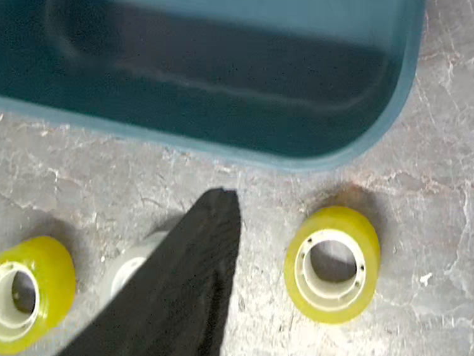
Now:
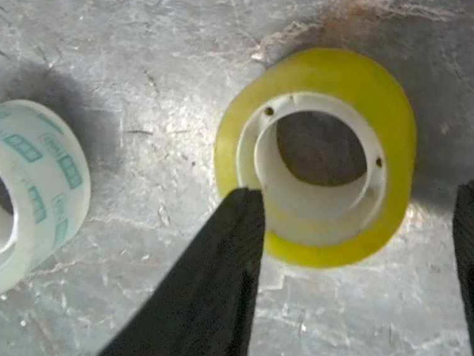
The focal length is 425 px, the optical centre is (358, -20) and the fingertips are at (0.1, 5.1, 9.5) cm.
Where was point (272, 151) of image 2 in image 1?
[310, 262]
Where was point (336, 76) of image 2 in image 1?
[344, 222]
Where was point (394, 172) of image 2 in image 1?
[369, 274]
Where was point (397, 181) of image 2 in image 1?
[370, 279]
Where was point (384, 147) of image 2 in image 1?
[365, 260]
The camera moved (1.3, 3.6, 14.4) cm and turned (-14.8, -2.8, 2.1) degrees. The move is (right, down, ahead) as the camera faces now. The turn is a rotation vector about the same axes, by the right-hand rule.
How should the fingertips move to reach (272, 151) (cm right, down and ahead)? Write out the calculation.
In image 1: (310, 262)
Lens distortion: small
Without the rotation = (310, 262) rotated by (14.8, 2.8, -2.1) degrees = (343, 125)
Parallax in x = 343 − 272 = 71 px
Pixels from centre = 343 − 358 = -15 px
Depth = (focal length × move right − pixels from centre × move ahead) / parallax = (425 × 1.3 − (-15) × 14.4) / 71 = (552.5 − (-216)) / 71 = 768.5 / 71 = 10.8 cm
Right of the camera ≈ -2.2 cm
Down from the camera ≈ 4.0 cm
From the fingertips = (right, down, depth) − fingertips = (-2.2, 4.0, 10.8) − (0.1, 5.1, 9.5) = (-2.3, -1.1, 1.3) cm
If I closed now, would that point be between the fingertips? no
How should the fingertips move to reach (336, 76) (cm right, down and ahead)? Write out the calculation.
In image 1: (344, 222)
Lens distortion: small
Without the rotation = (344, 222) rotated by (14.8, 2.8, -2.1) degrees = (371, 93)
Parallax in x = 371 − 336 = 35 px
Pixels from centre = 371 − 358 = 13 px
Depth = (focal length × move right − pixels from centre × move ahead) / parallax = (425 × 1.3 − 13 × 14.4) / 35 = (552.5 − 187.2) / 35 = 365.3 / 35 = 10.4 cm
Right of the camera ≈ -0.6 cm
Down from the camera ≈ 2.2 cm
From the fingertips = (right, down, depth) − fingertips = (-0.6, 2.2, 10.4) − (0.1, 5.1, 9.5) = (-0.7, -2.9, 0.9) cm
If I closed now, would that point be between the fingertips? no
